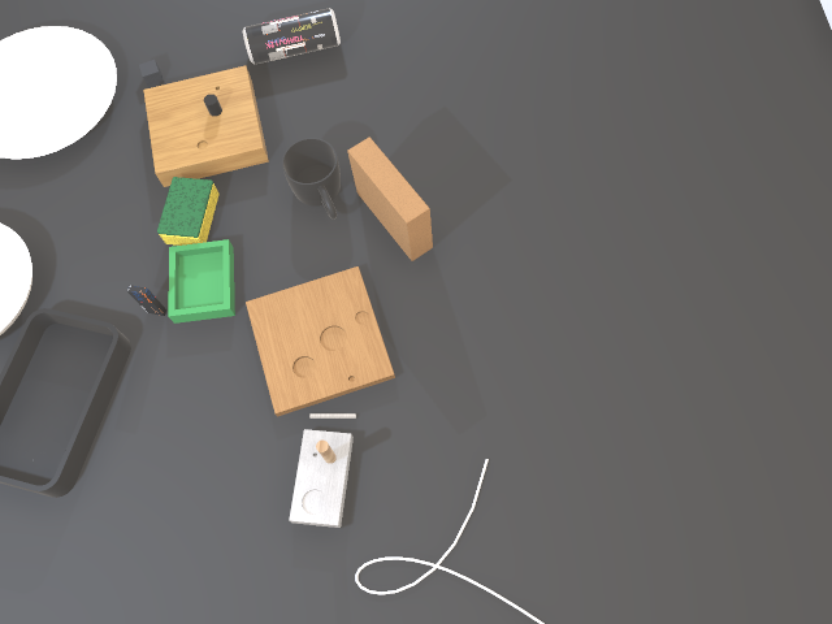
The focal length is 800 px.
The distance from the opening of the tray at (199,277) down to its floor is 0.6 in.
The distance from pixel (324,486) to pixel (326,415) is 3.5 in.
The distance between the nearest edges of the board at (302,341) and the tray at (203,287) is 0.7 in.
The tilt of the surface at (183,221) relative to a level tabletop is 0 degrees.
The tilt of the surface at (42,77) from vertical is 90 degrees.
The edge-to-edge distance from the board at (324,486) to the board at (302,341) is 1.2 in.
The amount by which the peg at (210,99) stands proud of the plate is 1.0 in.
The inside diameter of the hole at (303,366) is 1.1 in.
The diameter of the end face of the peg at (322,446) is 0.5 in.
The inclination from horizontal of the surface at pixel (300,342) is 0 degrees.
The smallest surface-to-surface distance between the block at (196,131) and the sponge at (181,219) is 0.5 in.
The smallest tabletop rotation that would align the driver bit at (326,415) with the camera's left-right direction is 1 degree.
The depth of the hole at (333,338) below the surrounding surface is 0.2 in.
